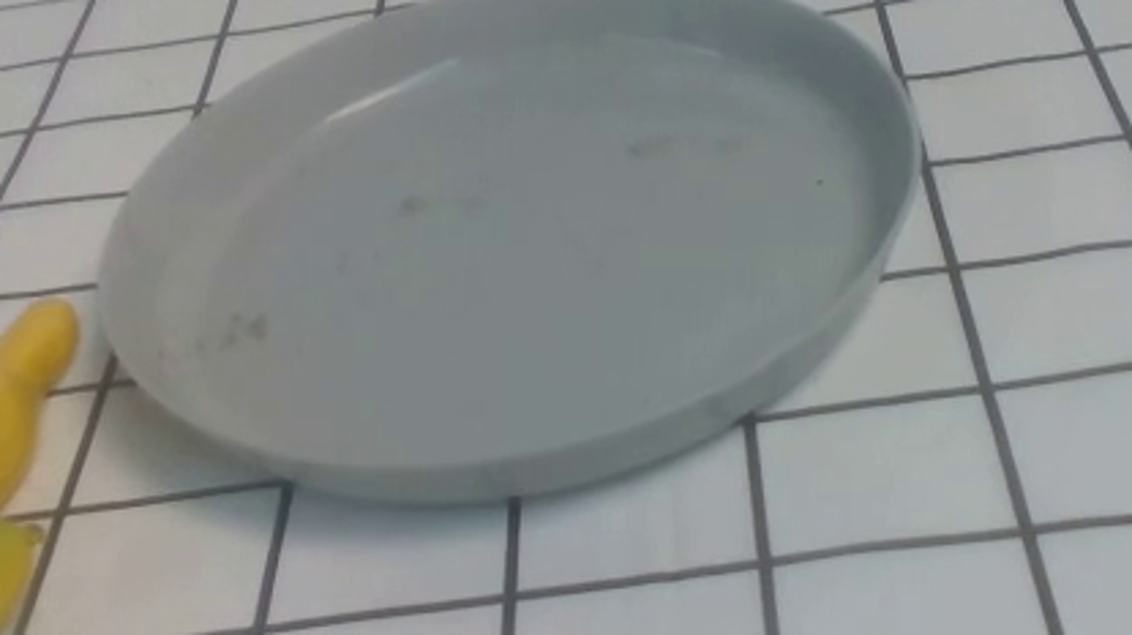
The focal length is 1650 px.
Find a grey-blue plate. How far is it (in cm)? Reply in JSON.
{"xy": [519, 238], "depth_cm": 39.6}
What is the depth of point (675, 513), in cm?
32.3
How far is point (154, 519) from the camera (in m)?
0.34
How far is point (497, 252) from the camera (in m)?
0.39
